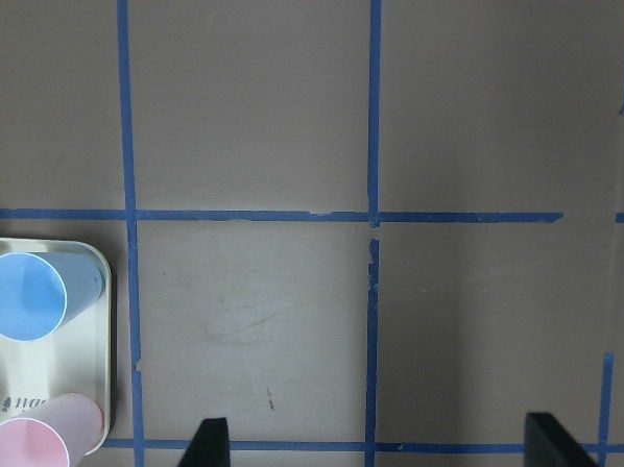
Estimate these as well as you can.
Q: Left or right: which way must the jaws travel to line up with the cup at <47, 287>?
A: left
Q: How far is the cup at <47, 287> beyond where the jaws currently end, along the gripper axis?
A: approximately 29.8 cm
